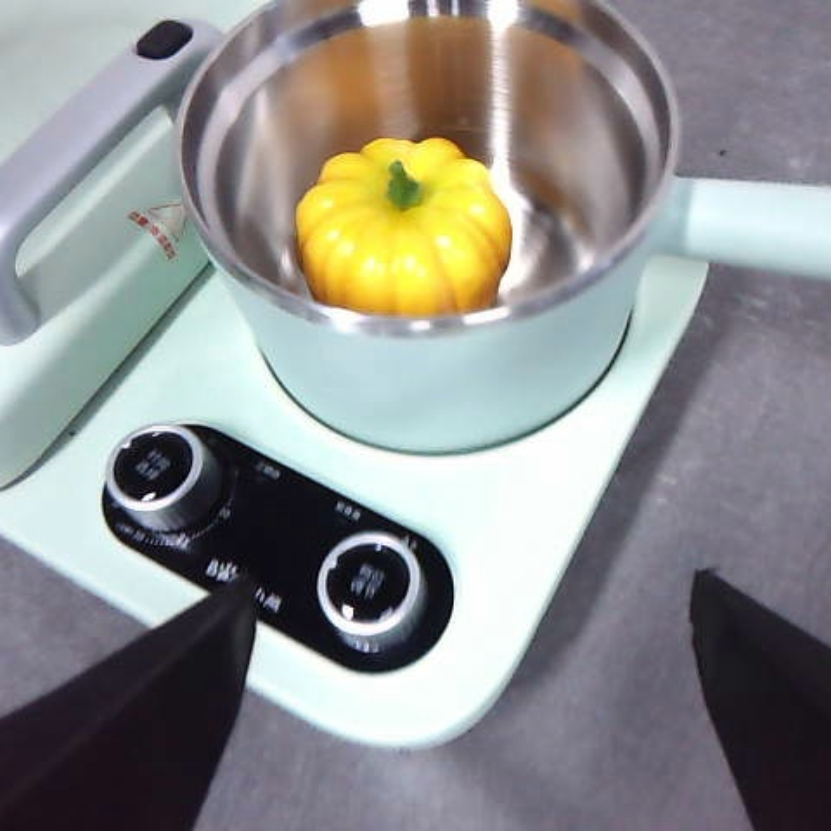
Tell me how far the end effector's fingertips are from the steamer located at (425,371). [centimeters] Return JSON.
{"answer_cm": 11.6}
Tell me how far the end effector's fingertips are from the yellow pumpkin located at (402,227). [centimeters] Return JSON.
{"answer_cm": 17.4}
